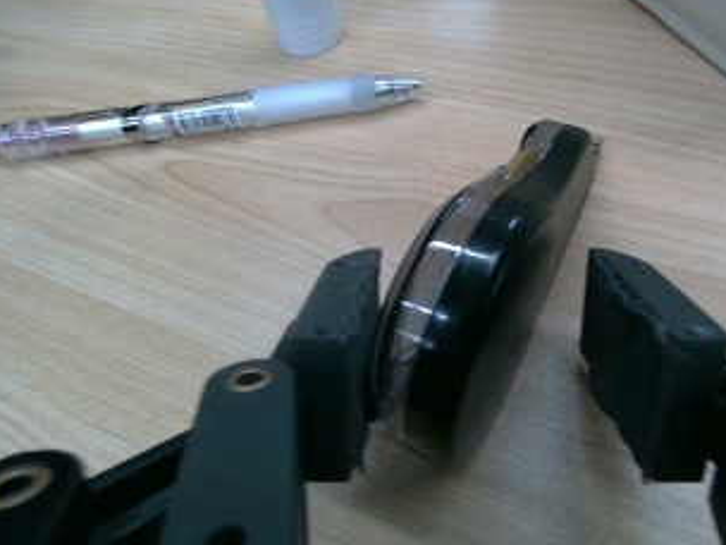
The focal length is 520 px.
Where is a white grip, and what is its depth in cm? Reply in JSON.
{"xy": [314, 99], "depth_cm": 16.2}
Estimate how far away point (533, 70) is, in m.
0.173
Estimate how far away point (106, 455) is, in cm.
11.0
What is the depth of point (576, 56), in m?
0.176
